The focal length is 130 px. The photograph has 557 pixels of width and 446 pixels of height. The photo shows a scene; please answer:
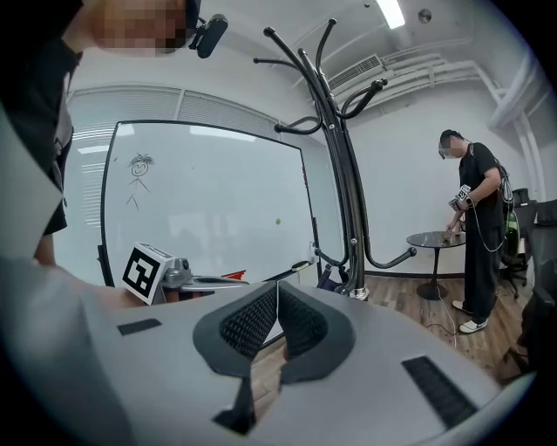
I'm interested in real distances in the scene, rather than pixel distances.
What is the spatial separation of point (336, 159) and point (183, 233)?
607mm

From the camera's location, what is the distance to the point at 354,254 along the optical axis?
0.758 ft

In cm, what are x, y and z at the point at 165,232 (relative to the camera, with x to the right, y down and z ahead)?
(-46.5, 4.1, 44.6)

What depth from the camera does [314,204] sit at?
1.671 meters

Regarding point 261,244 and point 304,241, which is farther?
point 304,241

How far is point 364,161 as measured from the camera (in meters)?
1.793

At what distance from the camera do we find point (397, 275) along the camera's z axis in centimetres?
158.9

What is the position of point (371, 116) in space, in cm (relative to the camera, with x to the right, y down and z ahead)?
(156.8, -178.6, 156.5)

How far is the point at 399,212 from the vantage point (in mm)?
1537

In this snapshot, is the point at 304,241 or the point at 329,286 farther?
the point at 304,241

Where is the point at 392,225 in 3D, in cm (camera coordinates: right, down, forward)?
(172.0, 4.6, 162.5)

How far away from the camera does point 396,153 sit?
1449 mm

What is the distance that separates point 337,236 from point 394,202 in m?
1.023

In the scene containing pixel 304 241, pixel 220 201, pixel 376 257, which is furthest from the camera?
pixel 376 257

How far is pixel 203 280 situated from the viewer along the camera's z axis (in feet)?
0.647

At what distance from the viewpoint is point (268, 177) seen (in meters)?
0.761

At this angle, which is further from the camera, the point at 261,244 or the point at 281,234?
the point at 281,234

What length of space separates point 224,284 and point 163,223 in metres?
0.476

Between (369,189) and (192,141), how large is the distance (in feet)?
7.423

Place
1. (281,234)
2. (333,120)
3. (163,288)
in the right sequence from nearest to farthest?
(163,288) → (333,120) → (281,234)

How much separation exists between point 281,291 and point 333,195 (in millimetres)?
2165

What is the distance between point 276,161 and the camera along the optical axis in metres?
0.809

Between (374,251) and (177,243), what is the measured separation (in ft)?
7.975
